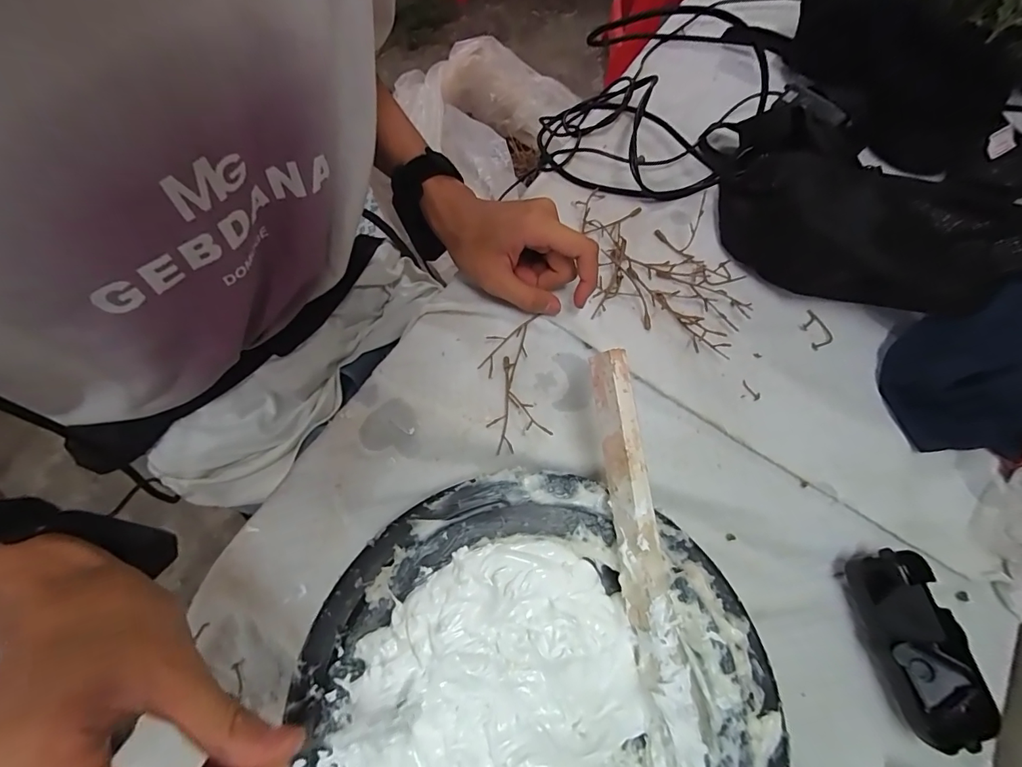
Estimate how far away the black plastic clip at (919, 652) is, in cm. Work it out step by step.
Edges: (870, 554), (974, 752)
Actual size ≈ 14.8 cm
Size in the image = sqrt((974 - 870)^2 + (752 - 554)^2) = 224 px
Focal length ≈ 450 px
Distance = focal length * actual size / size in the image = 450 * 14.8 / 224 = 29.7 cm
